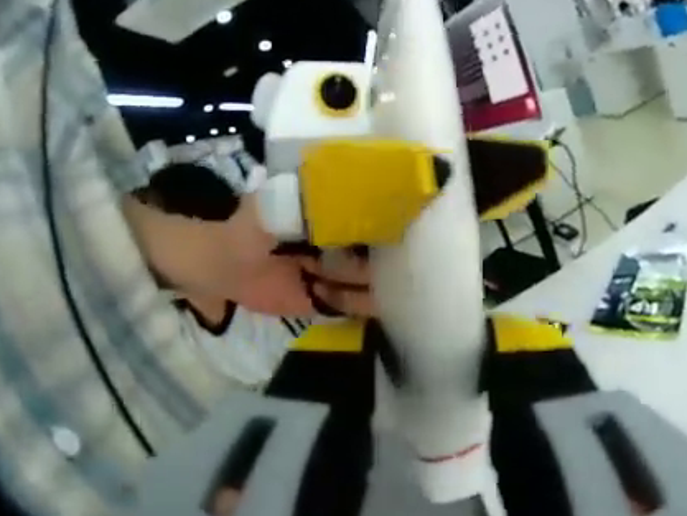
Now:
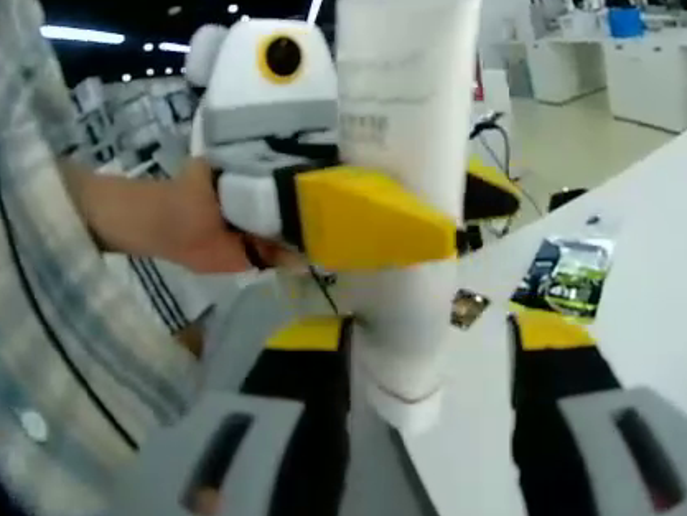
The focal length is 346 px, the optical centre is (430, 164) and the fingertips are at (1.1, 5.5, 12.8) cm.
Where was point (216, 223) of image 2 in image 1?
[268, 249]
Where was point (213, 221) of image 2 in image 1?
[266, 249]
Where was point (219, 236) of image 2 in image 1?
[275, 267]
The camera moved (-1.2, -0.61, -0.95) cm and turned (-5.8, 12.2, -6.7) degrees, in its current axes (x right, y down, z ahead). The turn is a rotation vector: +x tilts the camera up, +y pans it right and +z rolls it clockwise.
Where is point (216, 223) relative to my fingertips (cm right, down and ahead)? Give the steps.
In image 1: (268, 249)
Lens distortion: too large to triangulate
Depth ~ 17.0 cm
Right of the camera ~ -12.3 cm
Down from the camera ~ 3.4 cm
From the fingertips = (right, down, depth) - fingertips = (-12.3, 3.4, 17.0) - (1.1, 5.5, 12.8) = (-13.4, -2.1, 4.2) cm
Between the fingers? no
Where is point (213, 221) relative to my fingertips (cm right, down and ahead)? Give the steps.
In image 1: (266, 249)
Lens distortion: too large to triangulate
Depth ~ 16.8 cm
Right of the camera ~ -12.4 cm
Down from the camera ~ 3.3 cm
From the fingertips = (right, down, depth) - fingertips = (-12.4, 3.3, 16.8) - (1.1, 5.5, 12.8) = (-13.5, -2.2, 4.0) cm
Between the fingers? no
